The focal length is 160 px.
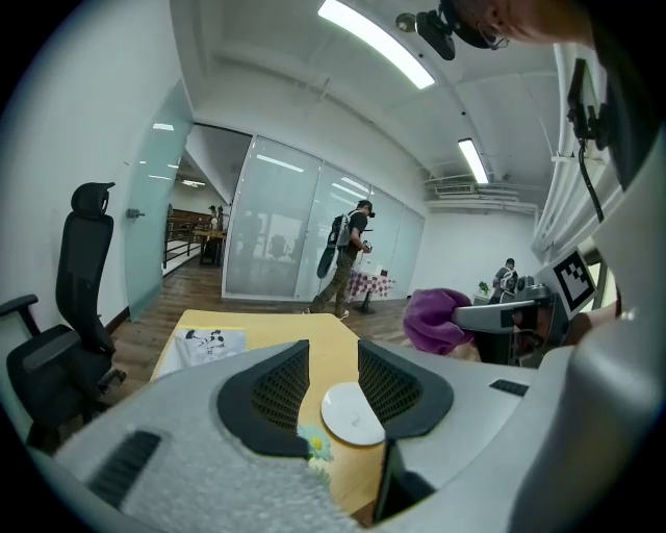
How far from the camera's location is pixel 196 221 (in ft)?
9.884

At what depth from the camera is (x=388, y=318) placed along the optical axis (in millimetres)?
2650

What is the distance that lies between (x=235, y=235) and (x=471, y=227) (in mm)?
4806

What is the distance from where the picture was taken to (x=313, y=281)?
2.599 meters

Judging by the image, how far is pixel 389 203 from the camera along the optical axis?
10.074ft

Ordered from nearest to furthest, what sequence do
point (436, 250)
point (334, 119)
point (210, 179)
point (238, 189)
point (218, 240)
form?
point (238, 189) < point (334, 119) < point (210, 179) < point (218, 240) < point (436, 250)

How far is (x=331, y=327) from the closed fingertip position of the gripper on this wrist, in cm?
53.6

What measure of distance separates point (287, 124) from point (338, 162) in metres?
0.984

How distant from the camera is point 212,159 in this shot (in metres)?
2.153

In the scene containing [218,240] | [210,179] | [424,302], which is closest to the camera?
[424,302]

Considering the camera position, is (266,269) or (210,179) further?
(210,179)

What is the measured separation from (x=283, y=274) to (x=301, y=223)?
31.94 inches

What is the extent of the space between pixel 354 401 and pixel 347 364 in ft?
0.413

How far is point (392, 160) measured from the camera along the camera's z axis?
2.840 m

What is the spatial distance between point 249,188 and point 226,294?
147.2 centimetres

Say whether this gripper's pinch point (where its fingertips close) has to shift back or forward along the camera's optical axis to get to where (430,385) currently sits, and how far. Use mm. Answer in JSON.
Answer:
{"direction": "back", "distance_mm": 61}

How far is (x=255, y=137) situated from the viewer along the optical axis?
1667 mm

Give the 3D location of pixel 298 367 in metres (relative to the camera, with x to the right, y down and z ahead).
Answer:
(-0.023, 0.069, 0.093)

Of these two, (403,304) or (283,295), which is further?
(403,304)

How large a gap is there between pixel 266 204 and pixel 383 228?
88.79 inches

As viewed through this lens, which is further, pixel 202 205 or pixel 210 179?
pixel 202 205

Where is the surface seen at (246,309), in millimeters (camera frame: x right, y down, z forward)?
(-1102, 579, 1815)

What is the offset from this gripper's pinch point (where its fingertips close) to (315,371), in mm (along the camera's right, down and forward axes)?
(-52, 222, 249)

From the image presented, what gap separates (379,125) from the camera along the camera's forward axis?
2226 millimetres

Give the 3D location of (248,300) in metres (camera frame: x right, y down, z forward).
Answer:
(-1.220, 0.522, 2.085)

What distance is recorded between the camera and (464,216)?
3.185m

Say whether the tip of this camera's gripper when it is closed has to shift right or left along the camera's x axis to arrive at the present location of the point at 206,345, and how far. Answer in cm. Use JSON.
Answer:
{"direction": "left", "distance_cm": 31.5}
